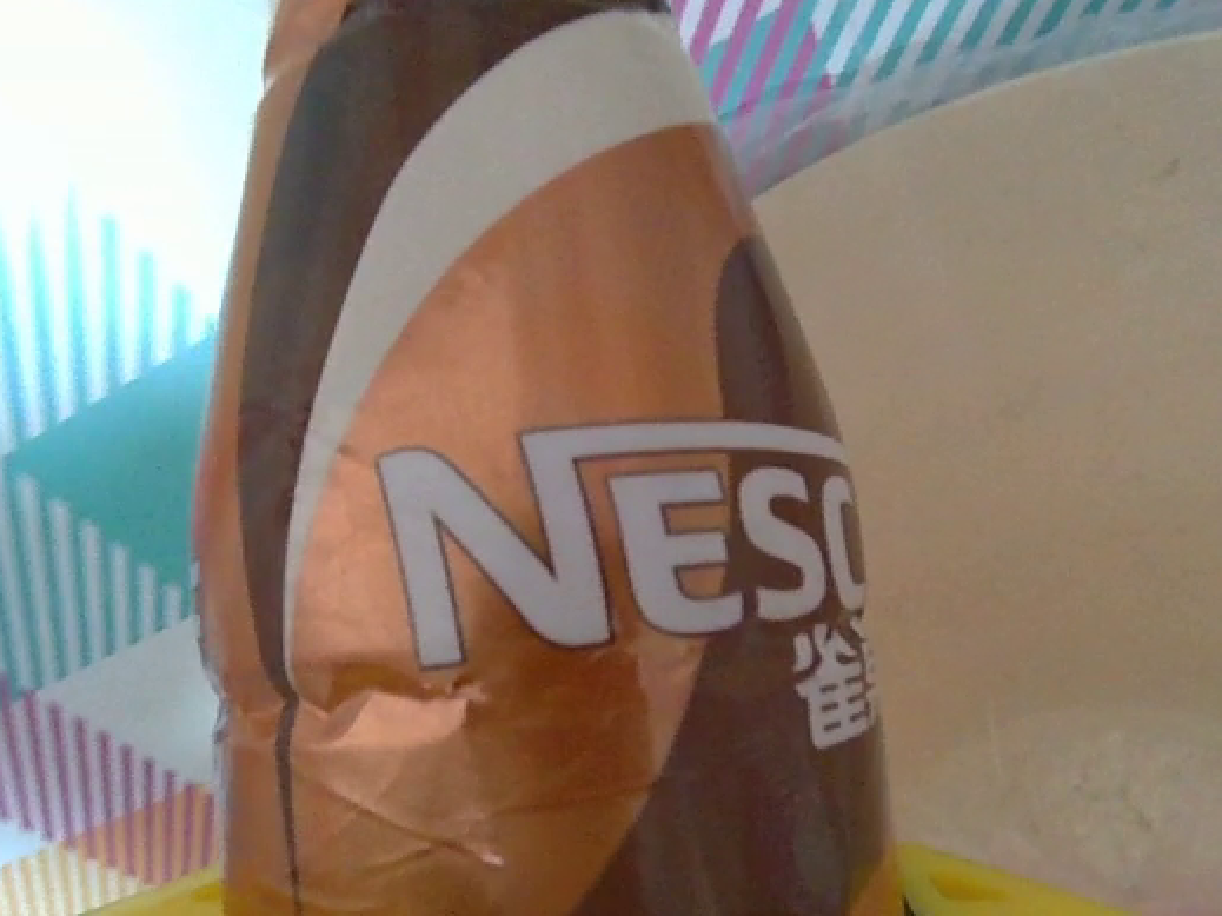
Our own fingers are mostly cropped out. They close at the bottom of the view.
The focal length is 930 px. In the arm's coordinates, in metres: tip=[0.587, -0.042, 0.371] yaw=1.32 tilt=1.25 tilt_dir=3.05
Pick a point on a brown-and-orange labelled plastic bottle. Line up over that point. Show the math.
Brown-and-orange labelled plastic bottle: at (549, 563)
Going straight down, the gripper lands at: (599, 891)
Gap right in the image ≈ 0.017 m, ignoring height (the point only appears left of the landing spot because of the viewpoint)
Gap up in the image ≈ 0.002 m
Image right, in the arm's axes = (cos(yaw), sin(yaw)) = (cos(1.32), sin(1.32)) = (0.248, 0.969)
Image up, in the arm's axes = (-sin(yaw), cos(yaw)) = (-0.969, 0.248)
Move = gap right × image right + gap up × image up = 0.017 × (0.248, 0.969) + 0.002 × (-0.969, 0.248) = (0.002, 0.017) m
New position = tip + move = (0.587, -0.042) + (0.002, 0.017) = (0.589, -0.025) m
Distance to move = √(0.002² + 0.017²) = 0.017 m
Lined up before moving (within 0.02 m)? 0.017 < 0.02, so yes
